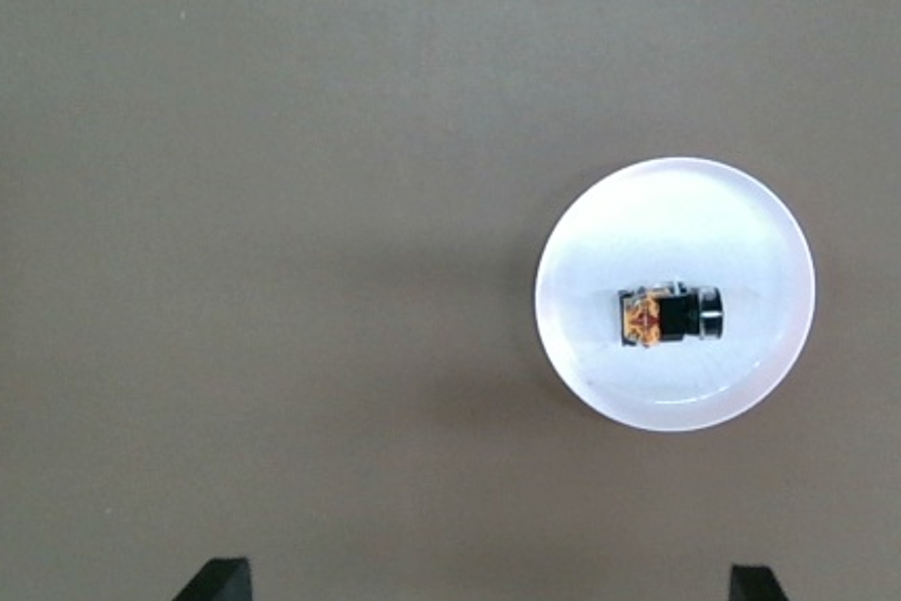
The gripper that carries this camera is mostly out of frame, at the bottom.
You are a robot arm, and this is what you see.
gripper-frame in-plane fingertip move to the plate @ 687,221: 0.105 meters to the right, 0.060 meters up
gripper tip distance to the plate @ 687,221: 0.407 meters
